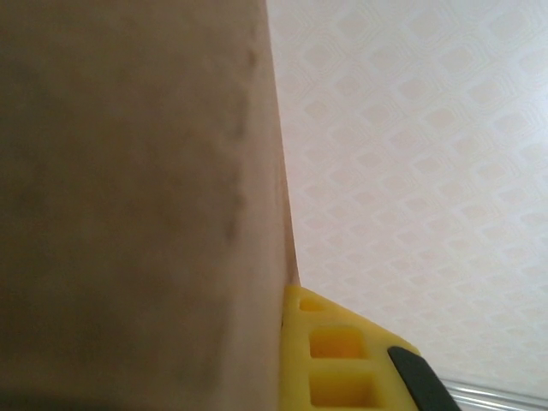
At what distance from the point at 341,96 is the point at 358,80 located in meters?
0.026

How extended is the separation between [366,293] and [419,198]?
23.7 cm

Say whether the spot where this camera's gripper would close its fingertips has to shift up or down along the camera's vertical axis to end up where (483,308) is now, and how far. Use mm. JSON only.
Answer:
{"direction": "down", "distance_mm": 146}

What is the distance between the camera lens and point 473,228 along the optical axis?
1.510 ft

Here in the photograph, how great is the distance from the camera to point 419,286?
564mm

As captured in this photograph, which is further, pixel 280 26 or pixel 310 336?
pixel 280 26

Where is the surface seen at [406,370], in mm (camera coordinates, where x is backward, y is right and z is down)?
(-57, 23, 28)

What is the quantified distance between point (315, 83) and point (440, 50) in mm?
134

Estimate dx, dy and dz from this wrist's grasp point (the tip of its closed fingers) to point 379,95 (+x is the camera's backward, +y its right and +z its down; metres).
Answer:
(-0.287, 0.121, -0.154)

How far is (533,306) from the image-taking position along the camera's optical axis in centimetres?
52.6

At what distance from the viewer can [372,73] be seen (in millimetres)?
369

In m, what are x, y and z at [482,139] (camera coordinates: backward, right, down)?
(-0.381, 0.241, -0.074)

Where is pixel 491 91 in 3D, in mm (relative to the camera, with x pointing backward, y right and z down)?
(-348, 229, -118)

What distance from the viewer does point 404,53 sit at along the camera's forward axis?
348 millimetres

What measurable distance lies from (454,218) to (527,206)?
8.3 centimetres

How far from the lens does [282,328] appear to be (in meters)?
0.070

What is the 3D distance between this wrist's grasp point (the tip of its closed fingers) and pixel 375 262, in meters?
0.494

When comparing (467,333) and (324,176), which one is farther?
(467,333)

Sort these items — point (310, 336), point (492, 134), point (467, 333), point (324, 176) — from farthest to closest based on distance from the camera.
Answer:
point (467, 333) > point (324, 176) > point (492, 134) > point (310, 336)

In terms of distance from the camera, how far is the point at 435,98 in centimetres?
36.8

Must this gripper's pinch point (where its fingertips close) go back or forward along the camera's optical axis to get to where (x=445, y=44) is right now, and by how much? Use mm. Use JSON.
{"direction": "forward", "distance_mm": 238}

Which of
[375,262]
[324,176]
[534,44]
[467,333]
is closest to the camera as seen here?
[534,44]

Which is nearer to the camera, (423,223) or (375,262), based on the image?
(423,223)

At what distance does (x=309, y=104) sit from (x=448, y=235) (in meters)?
0.275

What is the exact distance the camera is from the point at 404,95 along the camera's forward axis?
374 millimetres

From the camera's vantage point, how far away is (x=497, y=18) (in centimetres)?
30.9

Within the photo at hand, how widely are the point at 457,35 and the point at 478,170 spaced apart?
0.164 meters
